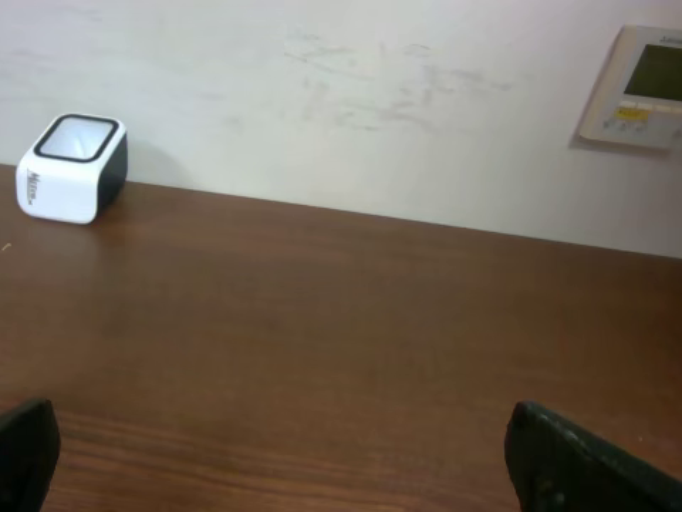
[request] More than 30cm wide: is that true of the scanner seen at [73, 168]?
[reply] nope
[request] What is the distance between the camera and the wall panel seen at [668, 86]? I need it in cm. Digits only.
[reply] 53.4
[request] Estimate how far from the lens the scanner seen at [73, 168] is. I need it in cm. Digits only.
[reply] 48.7
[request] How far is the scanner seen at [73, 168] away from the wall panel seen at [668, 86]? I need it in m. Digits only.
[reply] 0.683
